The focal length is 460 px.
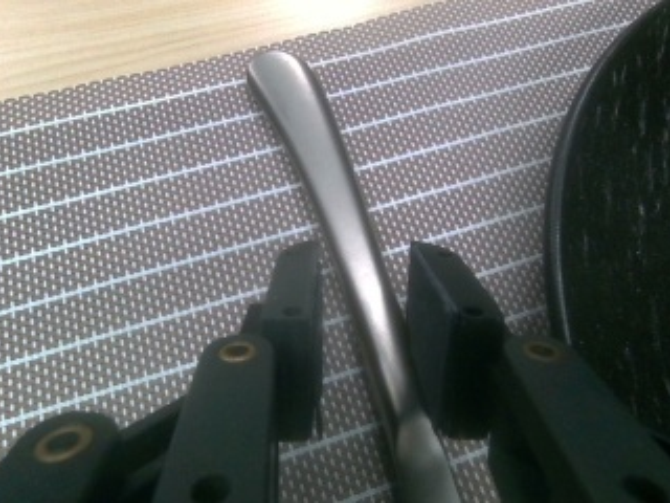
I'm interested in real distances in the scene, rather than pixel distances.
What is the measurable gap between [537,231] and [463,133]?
0.034 meters

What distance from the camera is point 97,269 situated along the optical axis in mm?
111

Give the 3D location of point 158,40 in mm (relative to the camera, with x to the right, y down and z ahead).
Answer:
(-63, -74, 158)

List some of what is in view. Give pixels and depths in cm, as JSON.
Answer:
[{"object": "utensil handle", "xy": [338, 210], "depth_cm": 10.4}]

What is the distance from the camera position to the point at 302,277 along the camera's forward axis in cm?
8.3

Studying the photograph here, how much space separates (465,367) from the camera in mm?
74

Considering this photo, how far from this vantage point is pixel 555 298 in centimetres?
9.2

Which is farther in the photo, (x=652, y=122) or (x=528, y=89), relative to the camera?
(x=528, y=89)

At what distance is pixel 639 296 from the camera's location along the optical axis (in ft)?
0.328

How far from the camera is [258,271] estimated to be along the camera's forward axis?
0.114m

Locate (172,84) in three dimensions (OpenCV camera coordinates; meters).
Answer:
(-0.047, -0.048, 0.130)

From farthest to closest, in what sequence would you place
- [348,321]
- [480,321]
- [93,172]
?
[93,172]
[348,321]
[480,321]

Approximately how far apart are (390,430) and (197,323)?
0.166 feet

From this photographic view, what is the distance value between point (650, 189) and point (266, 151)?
0.096m

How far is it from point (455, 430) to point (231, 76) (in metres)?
0.111

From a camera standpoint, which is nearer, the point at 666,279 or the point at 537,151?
the point at 666,279

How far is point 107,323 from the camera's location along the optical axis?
10.7cm

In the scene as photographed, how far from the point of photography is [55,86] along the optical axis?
0.488 feet
